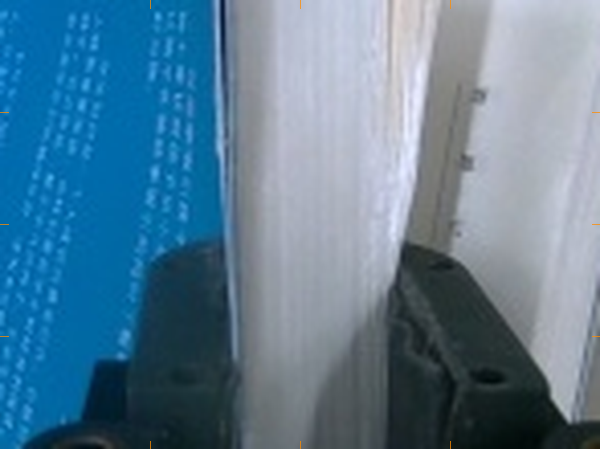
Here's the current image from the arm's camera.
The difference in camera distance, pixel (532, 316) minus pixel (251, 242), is 3.3 cm.
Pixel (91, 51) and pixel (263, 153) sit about 9.7 cm from each other.
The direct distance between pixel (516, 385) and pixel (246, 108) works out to 3.7 cm.
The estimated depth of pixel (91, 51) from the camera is 17.6 cm.
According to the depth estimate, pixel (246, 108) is 9.0 cm from the camera.
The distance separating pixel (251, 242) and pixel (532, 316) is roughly 5.0 cm.
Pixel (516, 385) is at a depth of 8.0 cm.
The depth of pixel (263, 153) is 9.1 cm.
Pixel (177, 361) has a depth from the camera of 8.2 cm.
